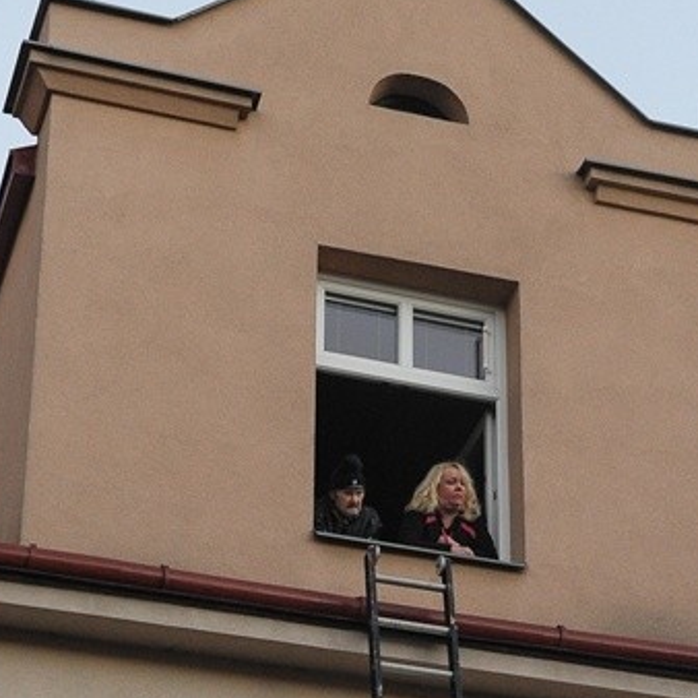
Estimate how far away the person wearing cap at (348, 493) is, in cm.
1146.9
